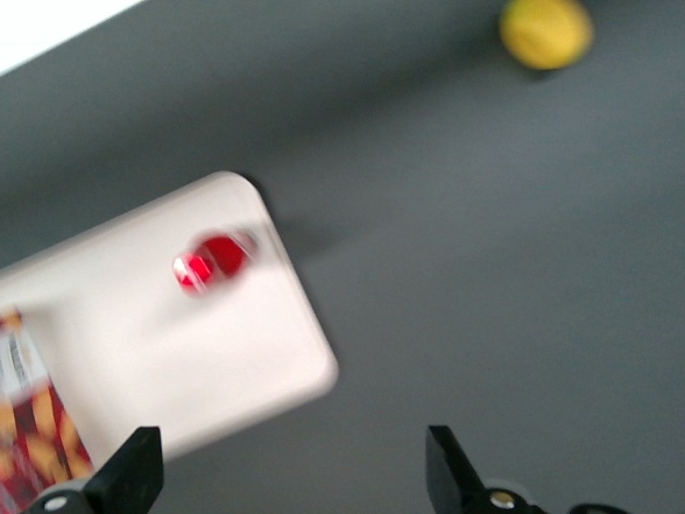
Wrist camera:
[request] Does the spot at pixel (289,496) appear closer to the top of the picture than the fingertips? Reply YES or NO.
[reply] NO.
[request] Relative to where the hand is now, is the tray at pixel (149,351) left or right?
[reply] left
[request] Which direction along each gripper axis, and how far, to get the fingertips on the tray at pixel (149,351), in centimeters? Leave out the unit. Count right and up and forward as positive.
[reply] [-18.4, -7.3, +35.0]
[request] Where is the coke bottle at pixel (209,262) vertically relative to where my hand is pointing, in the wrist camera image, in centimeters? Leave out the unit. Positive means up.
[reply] +3.8
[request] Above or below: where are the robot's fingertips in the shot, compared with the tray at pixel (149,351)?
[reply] Below.
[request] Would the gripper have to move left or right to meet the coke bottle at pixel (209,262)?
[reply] left
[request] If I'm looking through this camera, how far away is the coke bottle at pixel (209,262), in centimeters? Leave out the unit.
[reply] 38.9
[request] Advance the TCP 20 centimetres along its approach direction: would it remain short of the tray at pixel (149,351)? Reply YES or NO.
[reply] YES.
